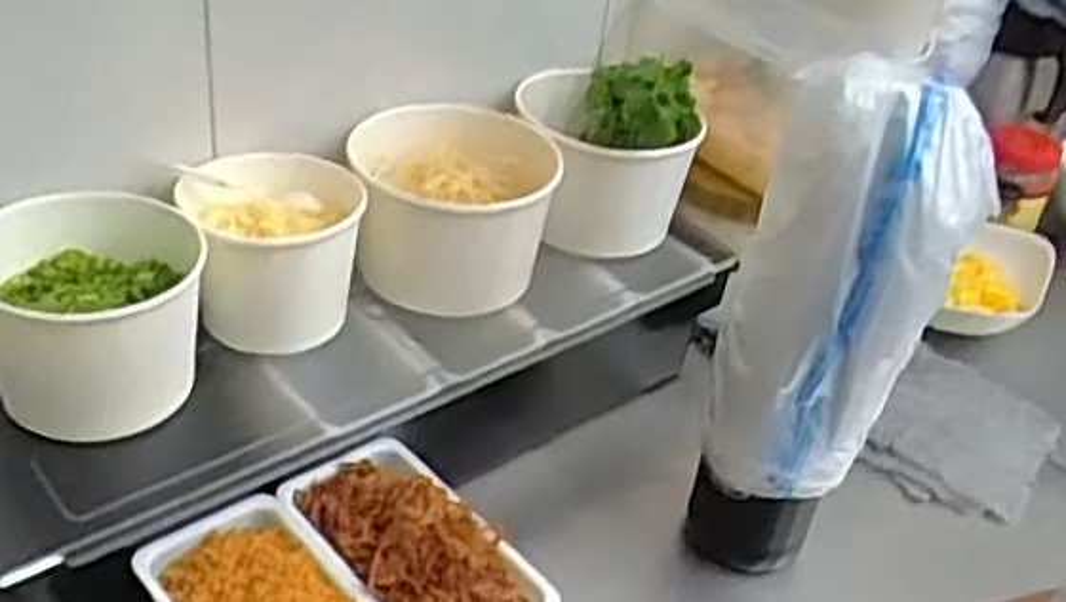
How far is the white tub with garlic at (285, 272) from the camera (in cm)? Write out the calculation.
Endpoints: (269, 152), (269, 355)
Physical size ~ 11.1 cm
Size in pixels = 355 - 152 = 203 px
Focal length ~ 1130 px
Distance from the camera = focal length * physical size / size in pixels = 1130 * 11.1 / 203 = 61.8 cm
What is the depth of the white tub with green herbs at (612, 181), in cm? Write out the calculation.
Endpoints: (524, 119), (702, 119)
Physical size ~ 12.0 cm
Size in pixels = 702 - 524 = 178 px
Distance from the camera = focal length * physical size / size in pixels = 1130 * 12.0 / 178 = 76.2 cm
